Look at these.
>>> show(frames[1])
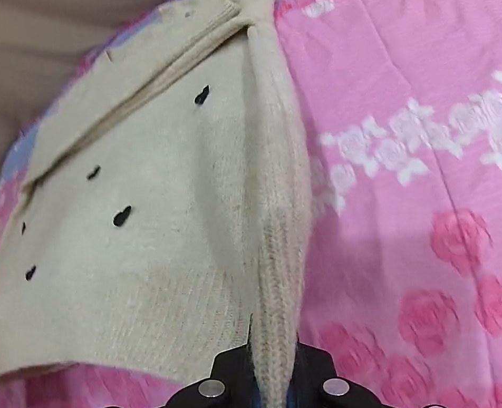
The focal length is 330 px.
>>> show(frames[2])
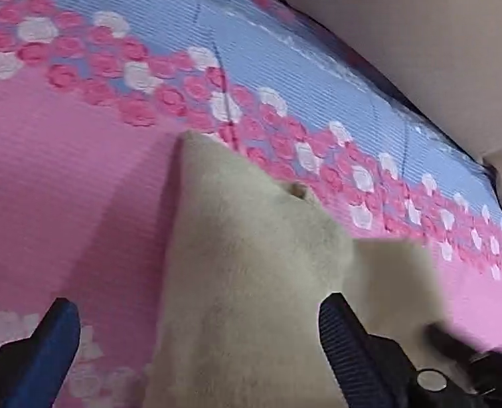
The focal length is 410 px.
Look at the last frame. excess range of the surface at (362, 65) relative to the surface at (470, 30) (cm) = 12.5
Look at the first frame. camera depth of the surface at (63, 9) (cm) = 51.0
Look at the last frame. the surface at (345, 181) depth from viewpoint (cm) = 45.4
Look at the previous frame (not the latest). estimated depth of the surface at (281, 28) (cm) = 29.6
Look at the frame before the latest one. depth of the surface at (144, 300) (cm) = 21.3
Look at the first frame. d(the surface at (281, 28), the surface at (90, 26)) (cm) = 52.7
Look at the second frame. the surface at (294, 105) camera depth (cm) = 46.0
